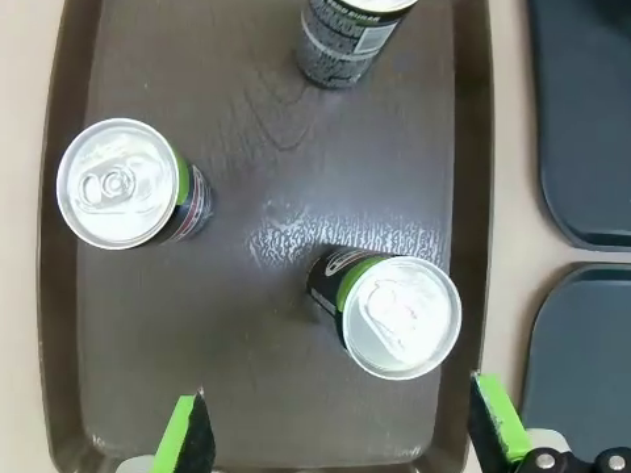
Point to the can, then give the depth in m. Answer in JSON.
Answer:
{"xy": [404, 314], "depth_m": 0.192}

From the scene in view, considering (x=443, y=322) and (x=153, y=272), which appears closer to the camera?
(x=443, y=322)

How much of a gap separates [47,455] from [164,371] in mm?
122

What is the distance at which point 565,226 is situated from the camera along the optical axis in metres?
0.329

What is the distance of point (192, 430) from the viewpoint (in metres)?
0.112

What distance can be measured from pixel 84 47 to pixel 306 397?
0.912ft

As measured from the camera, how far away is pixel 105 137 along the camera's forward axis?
0.175 m

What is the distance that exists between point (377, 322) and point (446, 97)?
0.626ft

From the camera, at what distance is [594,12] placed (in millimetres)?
331

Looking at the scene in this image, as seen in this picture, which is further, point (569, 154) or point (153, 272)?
point (569, 154)

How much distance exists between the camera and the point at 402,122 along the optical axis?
309mm

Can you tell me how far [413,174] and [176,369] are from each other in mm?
203

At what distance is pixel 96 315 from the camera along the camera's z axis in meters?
0.288

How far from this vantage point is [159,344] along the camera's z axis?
0.294 meters

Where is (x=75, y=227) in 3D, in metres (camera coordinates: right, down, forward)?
(-0.095, -0.004, 0.173)

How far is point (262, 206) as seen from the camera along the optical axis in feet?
0.981

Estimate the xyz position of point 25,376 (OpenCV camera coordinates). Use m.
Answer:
(-0.205, 0.098, 0.284)

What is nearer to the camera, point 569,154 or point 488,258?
point 488,258
